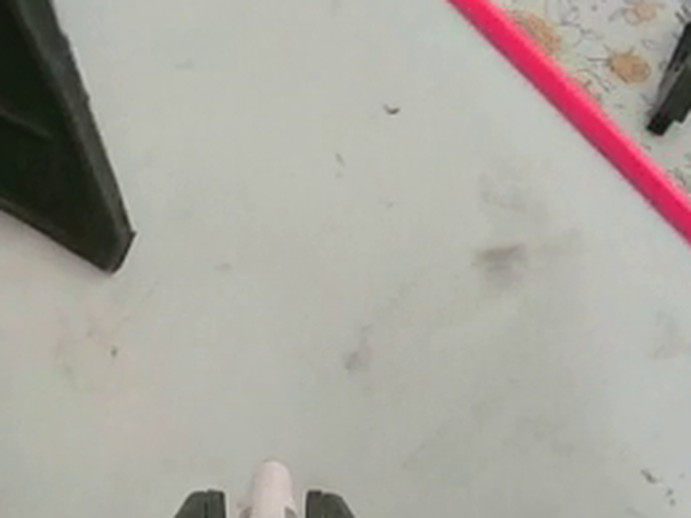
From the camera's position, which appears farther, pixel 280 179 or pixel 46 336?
pixel 46 336

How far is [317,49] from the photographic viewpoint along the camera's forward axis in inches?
9.69

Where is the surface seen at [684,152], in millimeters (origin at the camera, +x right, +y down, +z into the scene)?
(160, -49, 515)

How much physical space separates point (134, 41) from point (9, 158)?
0.044 meters

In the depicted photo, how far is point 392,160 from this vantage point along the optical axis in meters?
0.244

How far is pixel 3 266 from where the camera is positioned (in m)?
0.281

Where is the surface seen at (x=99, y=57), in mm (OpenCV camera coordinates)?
(-62, -50, 264)

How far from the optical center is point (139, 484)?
271 millimetres

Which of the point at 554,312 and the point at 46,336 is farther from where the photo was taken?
the point at 46,336

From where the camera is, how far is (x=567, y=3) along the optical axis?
0.553 meters

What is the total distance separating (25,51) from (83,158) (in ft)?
0.096

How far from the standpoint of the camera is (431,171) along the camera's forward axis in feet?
0.790

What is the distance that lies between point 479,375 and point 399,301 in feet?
0.083

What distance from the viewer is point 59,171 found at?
10.39 inches

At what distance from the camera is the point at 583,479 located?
9.26 inches

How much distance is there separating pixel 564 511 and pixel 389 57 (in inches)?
4.33

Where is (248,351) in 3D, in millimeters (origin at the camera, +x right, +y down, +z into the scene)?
(-24, 23, 259)

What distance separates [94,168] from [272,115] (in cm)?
4.8

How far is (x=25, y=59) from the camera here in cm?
26.0

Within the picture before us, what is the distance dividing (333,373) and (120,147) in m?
0.078
